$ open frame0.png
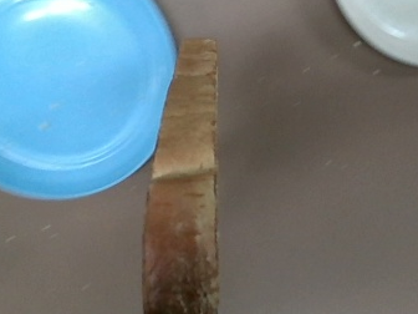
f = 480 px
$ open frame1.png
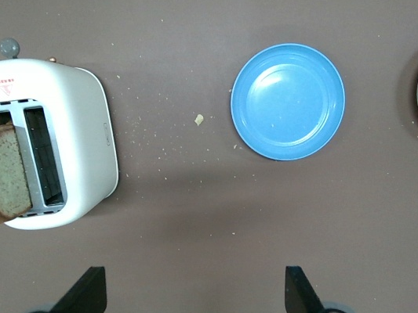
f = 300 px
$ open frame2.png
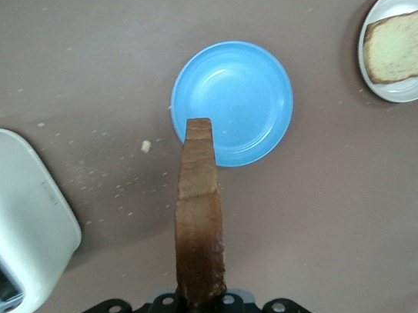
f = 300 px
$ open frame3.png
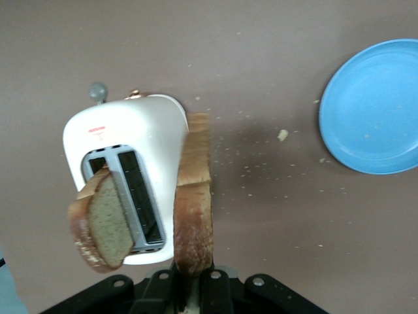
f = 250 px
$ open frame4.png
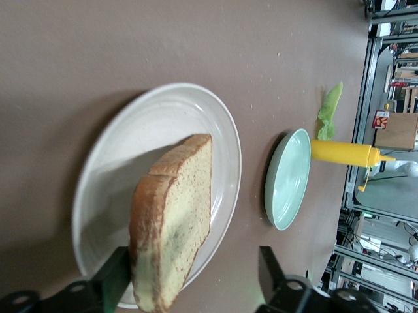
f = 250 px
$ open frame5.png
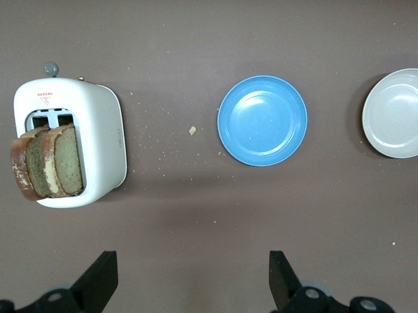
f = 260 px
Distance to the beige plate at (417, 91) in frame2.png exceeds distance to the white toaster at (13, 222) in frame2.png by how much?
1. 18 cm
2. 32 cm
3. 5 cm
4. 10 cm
1
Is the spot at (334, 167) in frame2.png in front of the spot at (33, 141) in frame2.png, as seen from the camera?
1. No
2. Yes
1
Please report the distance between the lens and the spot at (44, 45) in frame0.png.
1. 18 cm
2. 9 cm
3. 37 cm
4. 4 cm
3
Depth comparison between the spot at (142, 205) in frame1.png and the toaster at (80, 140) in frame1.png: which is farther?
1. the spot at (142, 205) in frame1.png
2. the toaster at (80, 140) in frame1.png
1
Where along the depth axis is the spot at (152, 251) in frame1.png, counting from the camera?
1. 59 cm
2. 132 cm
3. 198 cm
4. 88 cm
1
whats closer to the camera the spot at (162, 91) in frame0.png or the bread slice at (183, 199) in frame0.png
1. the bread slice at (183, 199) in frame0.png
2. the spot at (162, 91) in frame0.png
1
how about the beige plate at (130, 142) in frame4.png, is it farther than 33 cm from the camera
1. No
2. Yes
1
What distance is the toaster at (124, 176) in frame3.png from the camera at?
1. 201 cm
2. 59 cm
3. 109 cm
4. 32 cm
4
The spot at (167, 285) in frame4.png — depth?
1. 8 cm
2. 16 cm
2
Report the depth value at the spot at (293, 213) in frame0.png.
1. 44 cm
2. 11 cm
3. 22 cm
1
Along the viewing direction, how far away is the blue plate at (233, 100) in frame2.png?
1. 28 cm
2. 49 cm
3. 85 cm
2
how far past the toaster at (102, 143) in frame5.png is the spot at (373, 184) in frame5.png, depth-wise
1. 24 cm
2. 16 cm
2
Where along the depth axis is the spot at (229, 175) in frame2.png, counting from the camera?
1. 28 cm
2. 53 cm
2
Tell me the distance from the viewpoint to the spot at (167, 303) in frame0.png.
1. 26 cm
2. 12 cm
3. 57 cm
2
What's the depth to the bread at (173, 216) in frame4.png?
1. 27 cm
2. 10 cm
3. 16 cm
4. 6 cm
3
